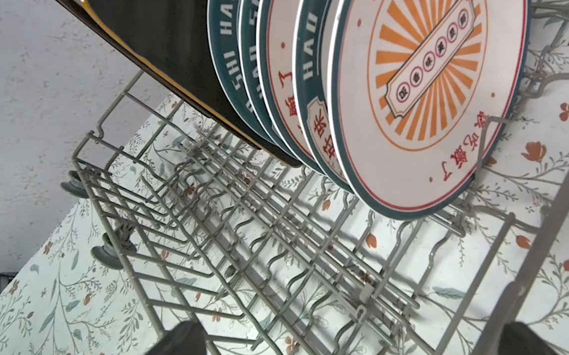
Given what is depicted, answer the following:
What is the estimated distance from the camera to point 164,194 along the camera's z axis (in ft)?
1.483

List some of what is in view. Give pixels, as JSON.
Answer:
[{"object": "side rim wire", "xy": [532, 273]}]

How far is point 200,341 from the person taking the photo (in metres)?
0.104

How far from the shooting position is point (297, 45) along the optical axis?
156 mm

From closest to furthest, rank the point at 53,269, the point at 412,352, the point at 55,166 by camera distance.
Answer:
the point at 412,352 → the point at 53,269 → the point at 55,166

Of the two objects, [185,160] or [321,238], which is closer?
[321,238]

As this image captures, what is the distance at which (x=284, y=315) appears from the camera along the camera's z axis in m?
0.292

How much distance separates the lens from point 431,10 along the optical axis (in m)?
0.171

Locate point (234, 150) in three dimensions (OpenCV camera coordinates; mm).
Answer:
(-53, -31, 406)

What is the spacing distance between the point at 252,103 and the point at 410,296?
167 mm

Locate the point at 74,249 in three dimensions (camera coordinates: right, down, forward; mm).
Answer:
(-271, 87, 527)

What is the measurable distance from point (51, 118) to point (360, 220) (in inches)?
20.52

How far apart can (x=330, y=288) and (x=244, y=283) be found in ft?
0.317

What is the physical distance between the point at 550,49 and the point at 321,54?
0.208 metres

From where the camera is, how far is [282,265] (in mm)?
312

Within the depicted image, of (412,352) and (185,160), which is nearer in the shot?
(412,352)

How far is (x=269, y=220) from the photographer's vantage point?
1.124 feet

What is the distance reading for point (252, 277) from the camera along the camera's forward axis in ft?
1.074
